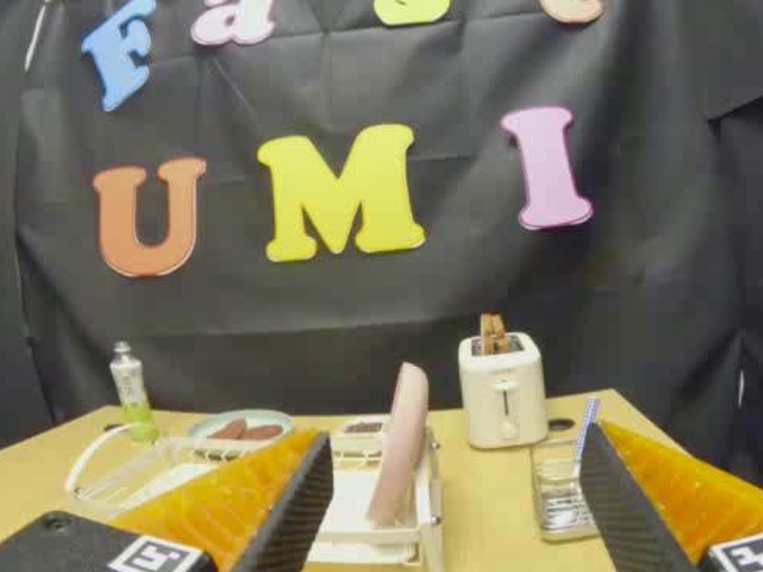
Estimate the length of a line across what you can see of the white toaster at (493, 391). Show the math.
True size ≈ 12.1 cm
Edge pixels: (463, 395), (542, 386)
Size in the image = √((542 − 463)² + (395 − 386)²) = 80 px
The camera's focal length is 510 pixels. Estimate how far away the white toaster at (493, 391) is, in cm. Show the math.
Distance = focal length × true size ÷ size in the image = 510 × 12.1 ÷ 80 = 77.1 cm
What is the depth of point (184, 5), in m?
1.083
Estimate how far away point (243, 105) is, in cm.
107.3
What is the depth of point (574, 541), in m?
0.434
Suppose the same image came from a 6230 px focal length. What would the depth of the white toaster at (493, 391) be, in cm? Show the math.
Distance = focal length × true size ÷ size in the image = 6230 × 12.1 ÷ 80 = 942.3 cm
